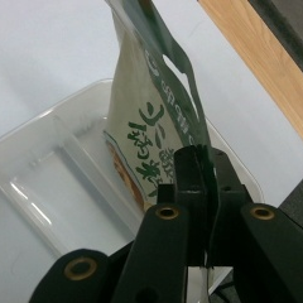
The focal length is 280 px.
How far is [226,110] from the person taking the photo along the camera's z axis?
0.928ft

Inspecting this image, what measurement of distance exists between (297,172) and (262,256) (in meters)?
0.27

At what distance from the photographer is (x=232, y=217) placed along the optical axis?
0.248ft

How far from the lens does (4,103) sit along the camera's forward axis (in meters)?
0.23

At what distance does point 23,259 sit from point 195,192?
7.11 inches

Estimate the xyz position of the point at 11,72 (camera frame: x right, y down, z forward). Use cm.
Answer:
(-11.5, -6.6, 23.8)

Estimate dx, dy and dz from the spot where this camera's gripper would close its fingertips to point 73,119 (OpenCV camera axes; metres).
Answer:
(-0.078, -0.032, 0.109)

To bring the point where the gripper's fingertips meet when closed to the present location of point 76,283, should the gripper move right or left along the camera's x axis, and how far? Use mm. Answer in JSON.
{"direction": "left", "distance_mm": 32}

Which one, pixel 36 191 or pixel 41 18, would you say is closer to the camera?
pixel 36 191

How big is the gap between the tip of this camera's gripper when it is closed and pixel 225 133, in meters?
0.18

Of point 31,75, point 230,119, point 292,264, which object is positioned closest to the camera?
point 292,264

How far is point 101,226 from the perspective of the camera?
22.8cm

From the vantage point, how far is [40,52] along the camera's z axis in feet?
0.81

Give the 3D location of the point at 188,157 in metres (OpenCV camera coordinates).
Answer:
(0.014, 0.002, 0.102)

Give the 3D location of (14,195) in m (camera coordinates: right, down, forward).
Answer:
(-0.104, 0.033, 0.218)

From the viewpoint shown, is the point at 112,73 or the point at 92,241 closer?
the point at 92,241

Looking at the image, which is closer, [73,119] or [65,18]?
[73,119]

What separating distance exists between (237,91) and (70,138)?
18.1 centimetres

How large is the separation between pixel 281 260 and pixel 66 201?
0.20 metres

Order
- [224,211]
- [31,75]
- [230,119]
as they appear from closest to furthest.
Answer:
[224,211], [31,75], [230,119]

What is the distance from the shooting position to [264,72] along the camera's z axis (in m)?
0.33

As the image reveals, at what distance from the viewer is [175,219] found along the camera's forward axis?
0.225 feet

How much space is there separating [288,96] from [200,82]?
0.433 ft

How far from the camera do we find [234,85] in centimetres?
29.2

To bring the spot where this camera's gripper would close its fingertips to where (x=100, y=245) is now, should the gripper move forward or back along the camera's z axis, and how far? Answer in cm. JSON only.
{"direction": "forward", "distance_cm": 11.3}

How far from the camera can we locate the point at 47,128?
0.687 ft

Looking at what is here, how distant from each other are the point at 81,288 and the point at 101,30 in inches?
10.21
